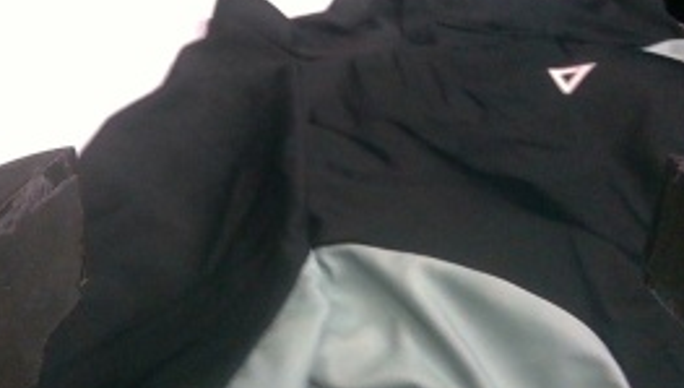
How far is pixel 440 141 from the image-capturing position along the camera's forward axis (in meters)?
0.259

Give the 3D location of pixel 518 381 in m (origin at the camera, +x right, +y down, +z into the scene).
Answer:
(0.052, 0.056, 0.176)

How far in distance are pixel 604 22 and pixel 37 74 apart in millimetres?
364

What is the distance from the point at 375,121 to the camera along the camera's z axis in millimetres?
258

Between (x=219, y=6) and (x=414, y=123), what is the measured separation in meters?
0.119

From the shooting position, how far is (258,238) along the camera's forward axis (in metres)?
0.195

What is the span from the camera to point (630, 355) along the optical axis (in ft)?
0.662

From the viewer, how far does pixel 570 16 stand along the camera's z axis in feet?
1.279

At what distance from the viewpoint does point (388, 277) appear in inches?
7.19

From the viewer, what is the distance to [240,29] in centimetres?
28.1

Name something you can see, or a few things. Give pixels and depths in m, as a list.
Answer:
- shirt (438, 152): 0.255 m

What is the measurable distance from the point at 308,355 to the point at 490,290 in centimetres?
6.1

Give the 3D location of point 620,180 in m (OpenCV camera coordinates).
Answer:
(0.128, -0.006, 0.266)

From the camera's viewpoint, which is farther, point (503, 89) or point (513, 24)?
point (513, 24)

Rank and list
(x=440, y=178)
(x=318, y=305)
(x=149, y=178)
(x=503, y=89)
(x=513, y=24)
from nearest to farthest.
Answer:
1. (x=318, y=305)
2. (x=149, y=178)
3. (x=440, y=178)
4. (x=503, y=89)
5. (x=513, y=24)

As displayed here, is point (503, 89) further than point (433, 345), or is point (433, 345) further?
point (503, 89)

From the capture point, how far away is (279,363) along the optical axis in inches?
6.48

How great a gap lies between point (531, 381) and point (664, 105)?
187 millimetres
